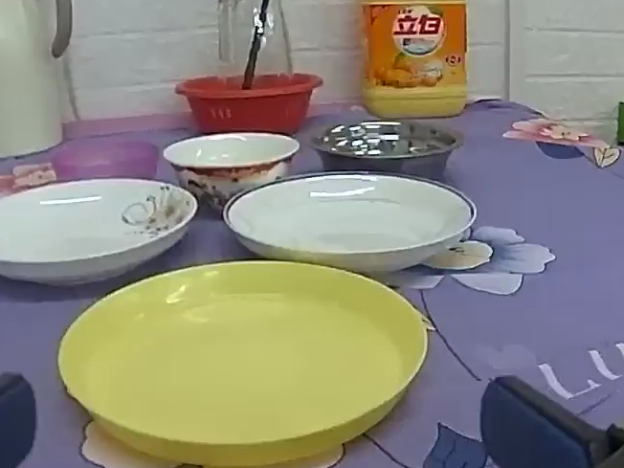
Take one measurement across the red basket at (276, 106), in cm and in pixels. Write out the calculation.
Actual size ≈ 14.4 cm
Opposite edges: (189, 103), (308, 103)
Size in the image = 308 − 189 = 119 px
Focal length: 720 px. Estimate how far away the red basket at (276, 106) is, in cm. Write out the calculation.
Distance = focal length × actual size / size in the image = 720 × 14.4 / 119 = 87.1 cm
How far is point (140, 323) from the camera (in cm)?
39.2
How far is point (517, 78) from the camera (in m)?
1.070
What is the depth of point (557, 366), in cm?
33.1
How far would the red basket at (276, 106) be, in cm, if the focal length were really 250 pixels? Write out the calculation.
Distance = focal length × actual size / size in the image = 250 × 14.4 / 119 = 30.3 cm
